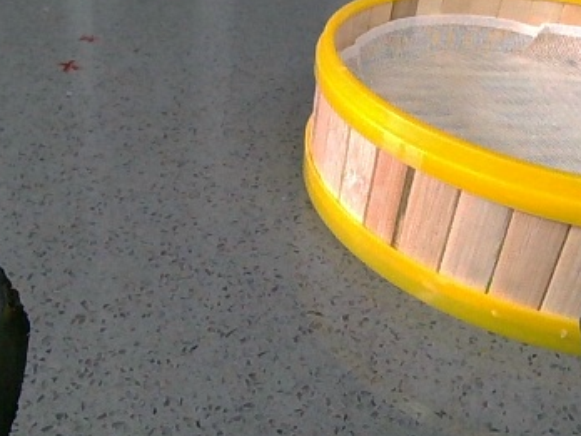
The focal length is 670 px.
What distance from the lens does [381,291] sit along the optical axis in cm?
26.1

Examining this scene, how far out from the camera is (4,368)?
8.8 cm

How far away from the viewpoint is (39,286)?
0.800ft

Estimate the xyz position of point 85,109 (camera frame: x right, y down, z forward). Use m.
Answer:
(-0.114, -0.060, 0.360)

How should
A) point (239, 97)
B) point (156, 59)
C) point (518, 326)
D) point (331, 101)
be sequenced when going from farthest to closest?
point (156, 59)
point (239, 97)
point (331, 101)
point (518, 326)

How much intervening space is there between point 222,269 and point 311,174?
65 millimetres

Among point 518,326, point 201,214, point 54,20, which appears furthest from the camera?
point 54,20

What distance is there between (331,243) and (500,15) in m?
0.20

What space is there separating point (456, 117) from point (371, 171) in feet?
0.30

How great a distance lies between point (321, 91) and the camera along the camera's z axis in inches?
10.99

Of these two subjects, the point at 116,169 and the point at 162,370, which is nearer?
the point at 162,370

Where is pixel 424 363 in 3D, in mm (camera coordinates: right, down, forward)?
(45, 49, 234)

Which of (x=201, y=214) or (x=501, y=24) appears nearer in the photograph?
(x=201, y=214)

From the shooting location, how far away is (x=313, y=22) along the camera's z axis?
1.663 feet

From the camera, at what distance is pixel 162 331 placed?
0.760 ft

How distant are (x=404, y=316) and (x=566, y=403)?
0.193 feet

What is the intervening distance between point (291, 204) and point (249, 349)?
0.09 metres

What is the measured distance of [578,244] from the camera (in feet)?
0.72

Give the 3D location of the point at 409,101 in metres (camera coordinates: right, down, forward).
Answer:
(0.059, -0.058, 0.333)

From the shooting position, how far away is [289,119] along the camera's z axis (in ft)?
1.21

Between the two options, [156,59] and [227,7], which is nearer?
[156,59]

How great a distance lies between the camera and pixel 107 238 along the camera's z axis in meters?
0.27

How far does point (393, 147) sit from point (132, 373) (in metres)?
0.12
